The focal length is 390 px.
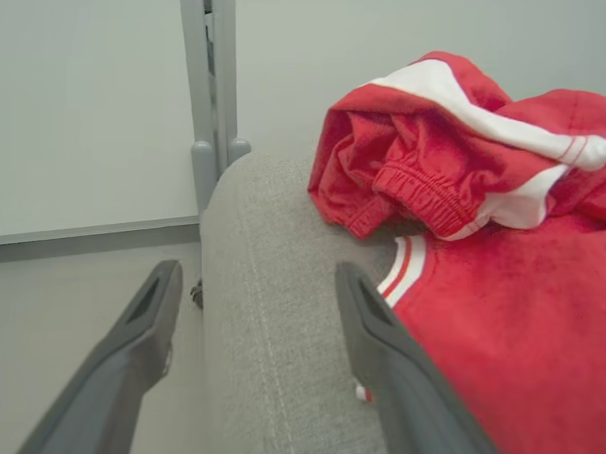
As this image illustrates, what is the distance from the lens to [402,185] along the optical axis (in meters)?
0.212

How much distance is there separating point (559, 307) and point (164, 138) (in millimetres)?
635

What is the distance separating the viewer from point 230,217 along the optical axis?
0.359 meters

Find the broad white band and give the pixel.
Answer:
(507, 130)

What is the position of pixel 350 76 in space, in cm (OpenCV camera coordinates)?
(7.8, -25.7, 69.3)

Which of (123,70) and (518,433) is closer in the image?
(518,433)

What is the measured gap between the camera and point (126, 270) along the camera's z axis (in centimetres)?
72.5

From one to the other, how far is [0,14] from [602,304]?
70.7cm

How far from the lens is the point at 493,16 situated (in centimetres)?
70.2

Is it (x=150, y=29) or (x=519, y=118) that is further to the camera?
(x=150, y=29)

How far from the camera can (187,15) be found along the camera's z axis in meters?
0.569

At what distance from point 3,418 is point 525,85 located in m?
1.043

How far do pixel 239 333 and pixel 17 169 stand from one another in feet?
1.965

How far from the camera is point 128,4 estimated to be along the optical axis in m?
0.535

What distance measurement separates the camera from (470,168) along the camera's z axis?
208mm

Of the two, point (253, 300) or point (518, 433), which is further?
point (253, 300)

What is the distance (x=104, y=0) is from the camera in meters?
0.522

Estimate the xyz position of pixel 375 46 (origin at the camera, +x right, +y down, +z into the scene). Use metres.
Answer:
(0.117, -0.298, 0.675)
